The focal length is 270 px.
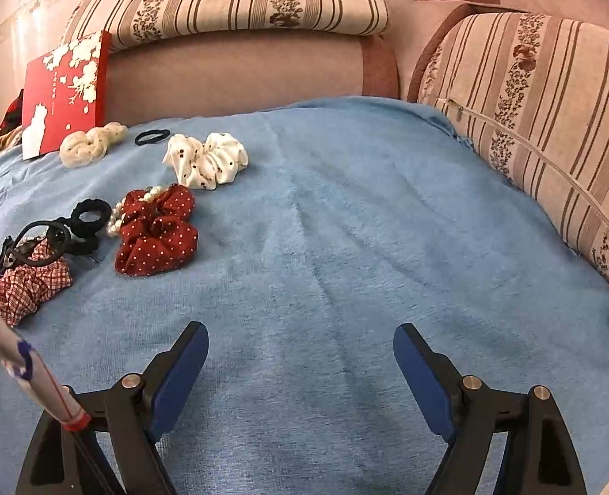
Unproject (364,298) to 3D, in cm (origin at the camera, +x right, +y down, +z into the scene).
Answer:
(3.8, 3.3, 16.8)

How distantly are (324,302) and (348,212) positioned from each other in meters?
0.10

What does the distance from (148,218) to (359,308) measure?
0.17 meters

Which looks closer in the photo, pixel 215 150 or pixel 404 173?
pixel 215 150

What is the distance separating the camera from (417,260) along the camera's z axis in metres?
0.19

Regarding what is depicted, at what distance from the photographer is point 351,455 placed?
98 millimetres

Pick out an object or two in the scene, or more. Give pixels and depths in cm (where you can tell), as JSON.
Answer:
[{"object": "thin black hair tie", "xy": [152, 136]}, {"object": "dark red dotted scrunchie", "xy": [155, 231], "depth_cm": 18.1}, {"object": "white dotted scrunchie", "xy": [206, 161], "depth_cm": 24.6}, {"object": "cream scrunchie", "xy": [89, 143], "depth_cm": 30.6}]

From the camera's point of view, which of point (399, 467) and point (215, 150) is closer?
point (399, 467)

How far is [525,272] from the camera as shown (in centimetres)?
19.0

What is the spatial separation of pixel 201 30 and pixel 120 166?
1.093 feet

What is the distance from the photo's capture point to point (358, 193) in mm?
253

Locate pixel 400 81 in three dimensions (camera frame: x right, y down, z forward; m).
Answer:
(0.225, -0.389, 0.523)

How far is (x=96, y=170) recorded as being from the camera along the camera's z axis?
0.28 meters

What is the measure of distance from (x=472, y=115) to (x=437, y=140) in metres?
0.10

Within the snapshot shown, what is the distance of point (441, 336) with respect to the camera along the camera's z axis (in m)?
0.15

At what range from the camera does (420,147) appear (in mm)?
358

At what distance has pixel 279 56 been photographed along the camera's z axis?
17.56 inches

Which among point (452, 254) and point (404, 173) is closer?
point (452, 254)
